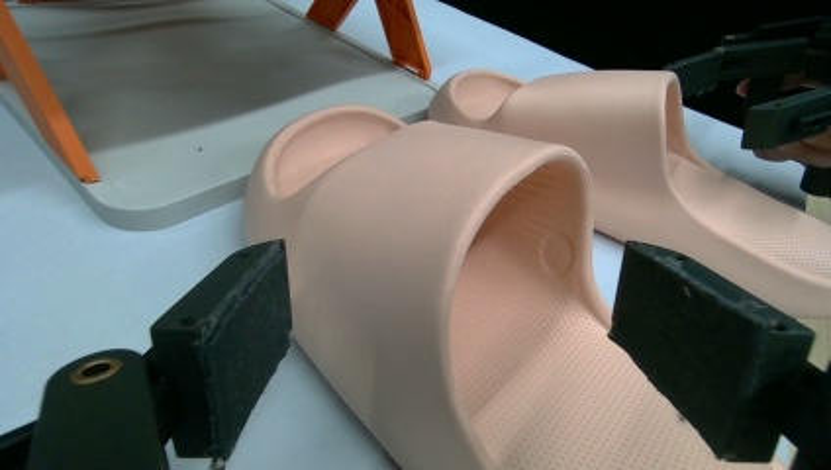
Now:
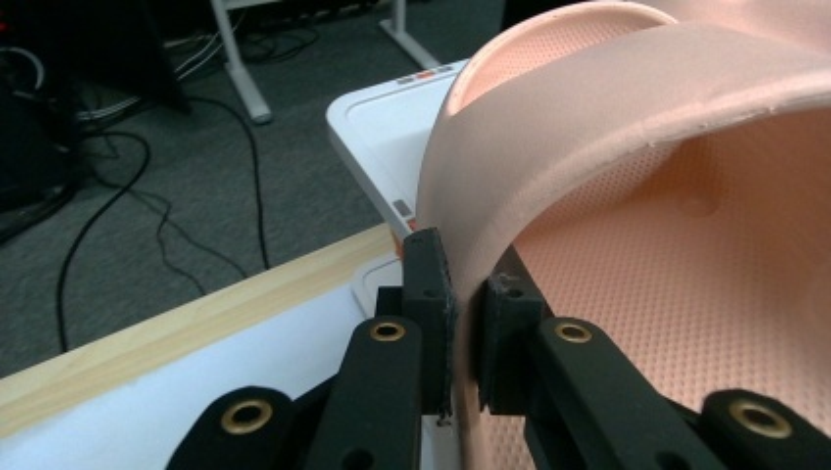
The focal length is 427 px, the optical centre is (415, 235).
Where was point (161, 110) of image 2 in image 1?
out of view
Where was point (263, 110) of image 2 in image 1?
out of view
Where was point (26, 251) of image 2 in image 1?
out of view
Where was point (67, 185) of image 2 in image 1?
out of view
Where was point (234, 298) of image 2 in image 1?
out of view
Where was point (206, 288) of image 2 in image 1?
out of view
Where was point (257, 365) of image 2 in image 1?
out of view
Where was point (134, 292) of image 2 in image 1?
out of view
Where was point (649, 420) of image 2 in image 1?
on the gripper
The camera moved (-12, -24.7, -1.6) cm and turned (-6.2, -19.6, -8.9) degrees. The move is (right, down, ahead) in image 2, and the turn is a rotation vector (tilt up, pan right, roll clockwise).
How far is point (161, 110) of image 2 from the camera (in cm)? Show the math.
In image 1: out of view, so can't triangulate
Estimated depth ~ 157.8 cm
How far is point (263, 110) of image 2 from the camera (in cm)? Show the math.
In image 1: out of view, so can't triangulate
Estimated depth ~ 155.3 cm
